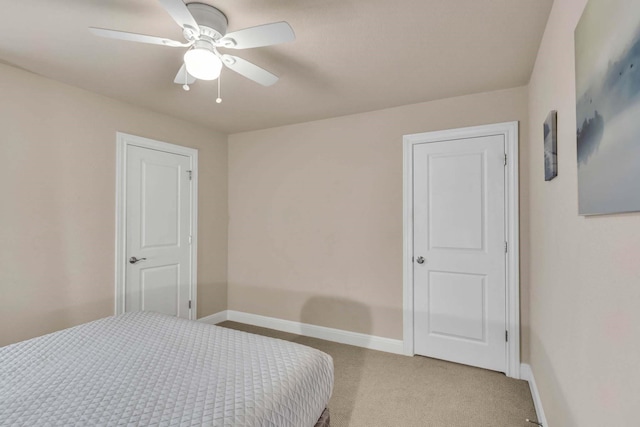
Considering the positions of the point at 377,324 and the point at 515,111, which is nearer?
the point at 515,111

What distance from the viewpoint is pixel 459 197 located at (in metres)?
2.75

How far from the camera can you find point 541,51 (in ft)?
6.28

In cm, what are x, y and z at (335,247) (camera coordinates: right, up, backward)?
(17, -37, -335)

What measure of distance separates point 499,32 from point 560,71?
54 centimetres

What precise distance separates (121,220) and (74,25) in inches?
65.8

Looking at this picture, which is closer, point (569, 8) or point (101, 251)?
point (569, 8)

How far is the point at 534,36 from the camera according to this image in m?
1.83

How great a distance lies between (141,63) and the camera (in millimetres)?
2164

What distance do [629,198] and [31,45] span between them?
2993mm

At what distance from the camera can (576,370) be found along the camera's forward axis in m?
1.19

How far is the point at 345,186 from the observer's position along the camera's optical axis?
3.29 metres

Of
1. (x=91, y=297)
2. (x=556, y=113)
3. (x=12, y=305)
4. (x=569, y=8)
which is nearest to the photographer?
(x=569, y=8)

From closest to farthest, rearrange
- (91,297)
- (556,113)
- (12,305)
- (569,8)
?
(569,8) → (556,113) → (12,305) → (91,297)

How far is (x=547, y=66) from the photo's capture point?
5.71 ft

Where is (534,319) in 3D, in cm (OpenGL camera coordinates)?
(157, -78, -227)

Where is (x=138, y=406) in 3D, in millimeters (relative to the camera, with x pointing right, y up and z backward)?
(-657, -699, -1122)

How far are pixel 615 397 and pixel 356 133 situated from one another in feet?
9.07

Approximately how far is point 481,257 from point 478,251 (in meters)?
0.06

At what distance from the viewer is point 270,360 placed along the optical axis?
148cm

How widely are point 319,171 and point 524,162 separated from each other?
75.0 inches

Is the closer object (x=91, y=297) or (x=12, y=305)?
(x=12, y=305)

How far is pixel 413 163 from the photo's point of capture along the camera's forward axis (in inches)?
116
